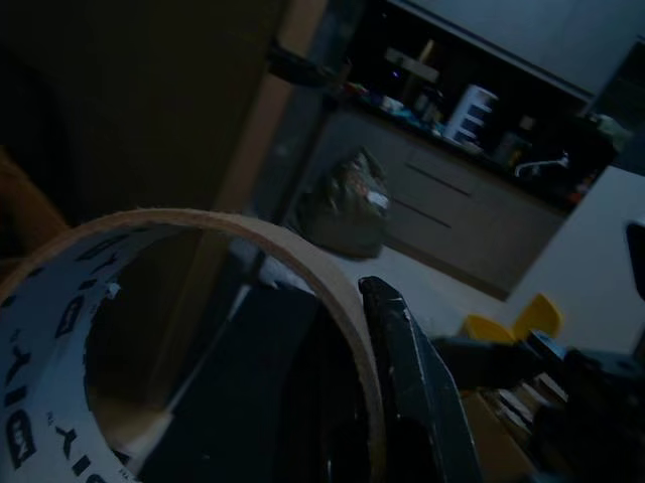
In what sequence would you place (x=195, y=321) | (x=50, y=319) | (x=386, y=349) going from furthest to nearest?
(x=195, y=321) → (x=50, y=319) → (x=386, y=349)

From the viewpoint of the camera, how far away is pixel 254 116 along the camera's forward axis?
2.303 ft

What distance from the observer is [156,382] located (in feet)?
2.893

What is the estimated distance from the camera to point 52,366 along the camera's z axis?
0.102 metres

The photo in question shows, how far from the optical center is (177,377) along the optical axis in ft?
3.143

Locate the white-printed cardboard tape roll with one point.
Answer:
(192, 333)

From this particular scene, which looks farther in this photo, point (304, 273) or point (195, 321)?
point (195, 321)

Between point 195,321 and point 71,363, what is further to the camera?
point 195,321

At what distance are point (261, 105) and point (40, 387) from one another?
2.142 ft

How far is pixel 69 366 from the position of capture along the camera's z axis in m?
0.107

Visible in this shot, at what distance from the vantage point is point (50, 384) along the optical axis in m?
0.102

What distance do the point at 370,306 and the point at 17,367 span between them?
80 mm

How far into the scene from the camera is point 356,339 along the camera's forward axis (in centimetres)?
6.9

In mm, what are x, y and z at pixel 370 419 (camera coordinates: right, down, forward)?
(7, 28, 64)

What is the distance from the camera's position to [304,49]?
2.157 ft

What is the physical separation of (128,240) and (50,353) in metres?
0.038

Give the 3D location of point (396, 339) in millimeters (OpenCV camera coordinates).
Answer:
(12, 17, 70)

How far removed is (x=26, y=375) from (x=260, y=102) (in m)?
0.656
